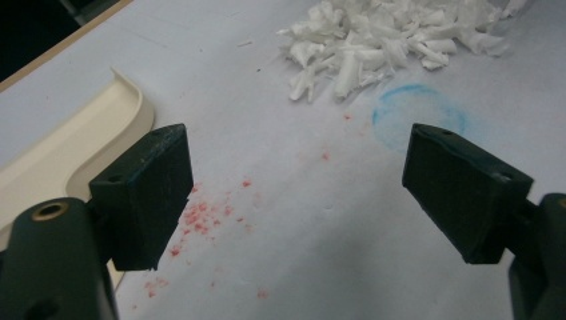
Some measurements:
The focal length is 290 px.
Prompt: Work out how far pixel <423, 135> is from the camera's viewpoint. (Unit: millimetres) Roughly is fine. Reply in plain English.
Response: The depth at pixel <423, 135> is 91 millimeters.

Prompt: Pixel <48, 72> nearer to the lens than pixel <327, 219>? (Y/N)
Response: N.

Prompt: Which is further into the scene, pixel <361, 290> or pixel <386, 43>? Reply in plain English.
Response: Of pixel <361, 290> and pixel <386, 43>, the one farther from the camera is pixel <386, 43>.

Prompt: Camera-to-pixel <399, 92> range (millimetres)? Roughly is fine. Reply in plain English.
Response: Pixel <399, 92> has a depth from the camera of 167 millimeters.

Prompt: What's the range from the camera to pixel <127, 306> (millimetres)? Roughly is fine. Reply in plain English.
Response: In camera coordinates, pixel <127, 306> has a depth of 139 millimeters.

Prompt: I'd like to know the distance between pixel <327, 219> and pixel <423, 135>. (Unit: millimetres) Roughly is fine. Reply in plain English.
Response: Straight-line distance, pixel <327, 219> to pixel <423, 135>: 63 millimeters.

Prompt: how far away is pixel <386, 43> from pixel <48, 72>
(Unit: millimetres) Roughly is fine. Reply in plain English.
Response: The estimated distance from pixel <386, 43> to pixel <48, 72> is 351 millimeters.

